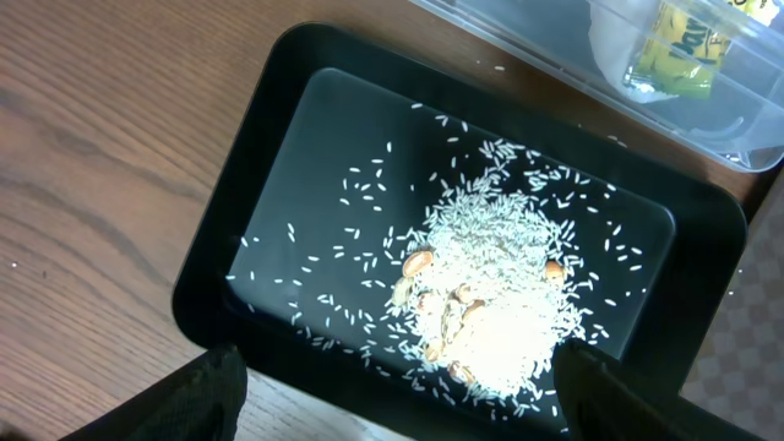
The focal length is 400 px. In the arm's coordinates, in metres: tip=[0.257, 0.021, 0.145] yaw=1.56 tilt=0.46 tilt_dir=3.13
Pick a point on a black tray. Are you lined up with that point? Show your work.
Black tray: at (338, 91)
Going straight down, the gripper lands at: (393, 277)
Offset right in the picture ≈ -0.035 m
Offset up in the picture ≈ 0.116 m
Picture right, in the arm's axes = (cos(yaw), sin(yaw)) = (cos(1.56), sin(1.56)) = (0.011, 1.000)
Picture up, in the arm's axes = (-sin(yaw), cos(yaw)) = (-1.000, 0.011)
Move = offset right · picture right + offset up · picture up = -0.035 · (0.011, 1.000) + 0.116 · (-1.000, 0.011) = (-0.116, -0.034) m
Goal = tip + move = (0.257, 0.021) + (-0.116, -0.034) = (0.141, -0.013) m
Length of the move = √((-0.116)² + (-0.034)²) = 0.121 m
Lined up (within 0.02 m)? 0.121 ≥ 0.02, so no
